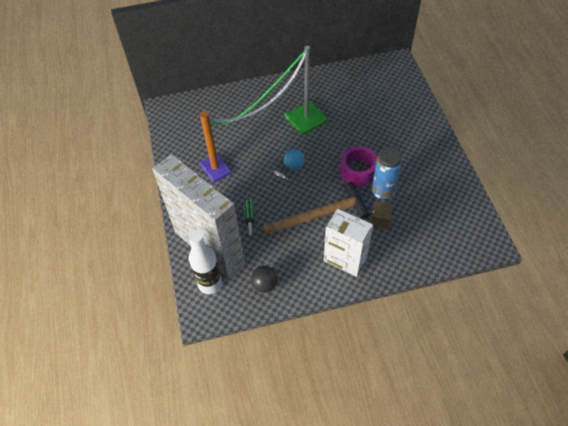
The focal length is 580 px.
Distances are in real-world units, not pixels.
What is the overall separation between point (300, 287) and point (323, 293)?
0.192 ft

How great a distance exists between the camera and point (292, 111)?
5.647 ft

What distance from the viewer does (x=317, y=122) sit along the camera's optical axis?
1694 millimetres

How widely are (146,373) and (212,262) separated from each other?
1142 millimetres

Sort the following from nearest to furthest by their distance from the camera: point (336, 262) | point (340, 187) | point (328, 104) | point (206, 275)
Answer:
point (206, 275) → point (336, 262) → point (340, 187) → point (328, 104)

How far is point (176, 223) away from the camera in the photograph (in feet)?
4.76

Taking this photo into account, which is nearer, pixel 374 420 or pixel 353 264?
pixel 353 264

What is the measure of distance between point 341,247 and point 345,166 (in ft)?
0.96

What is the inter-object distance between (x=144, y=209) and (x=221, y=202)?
5.050 feet

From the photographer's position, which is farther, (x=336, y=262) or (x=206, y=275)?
(x=336, y=262)

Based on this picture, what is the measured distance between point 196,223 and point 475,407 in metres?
1.43

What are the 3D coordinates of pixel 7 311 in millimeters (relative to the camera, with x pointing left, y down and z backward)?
(1161, 412, -2419)

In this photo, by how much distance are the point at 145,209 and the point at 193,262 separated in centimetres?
145.1

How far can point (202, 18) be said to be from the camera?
5.226 ft

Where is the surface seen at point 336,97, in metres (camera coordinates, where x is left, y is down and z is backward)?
(-0.162, -0.356, -1.768)

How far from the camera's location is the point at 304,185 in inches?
62.69

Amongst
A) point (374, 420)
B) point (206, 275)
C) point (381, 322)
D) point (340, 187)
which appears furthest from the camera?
point (381, 322)

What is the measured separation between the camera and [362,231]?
131.5cm

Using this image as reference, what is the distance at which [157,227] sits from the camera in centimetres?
262.2

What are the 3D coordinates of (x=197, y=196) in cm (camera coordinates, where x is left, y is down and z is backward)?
(18.6, -3.5, -124.0)

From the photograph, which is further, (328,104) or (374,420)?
(374,420)

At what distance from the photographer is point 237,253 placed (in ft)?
4.55

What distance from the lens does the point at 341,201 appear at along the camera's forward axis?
1.53 m
